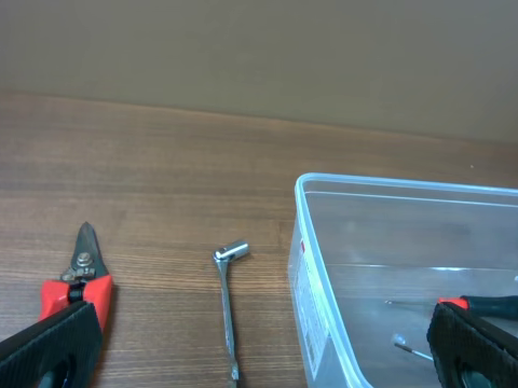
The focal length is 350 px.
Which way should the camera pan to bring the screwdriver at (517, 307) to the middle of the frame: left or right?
right
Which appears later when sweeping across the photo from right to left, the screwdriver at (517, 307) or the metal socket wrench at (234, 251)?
the metal socket wrench
